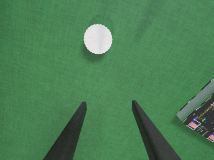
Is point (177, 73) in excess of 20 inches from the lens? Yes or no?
no

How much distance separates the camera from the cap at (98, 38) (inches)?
about 6.8 inches

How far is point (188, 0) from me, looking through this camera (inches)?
about 6.9 inches

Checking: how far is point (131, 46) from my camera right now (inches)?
about 7.9 inches

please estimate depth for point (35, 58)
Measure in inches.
about 8.2 inches

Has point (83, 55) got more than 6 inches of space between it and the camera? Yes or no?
yes

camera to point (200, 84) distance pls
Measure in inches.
about 8.9 inches

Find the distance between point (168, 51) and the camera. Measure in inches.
about 8.0 inches

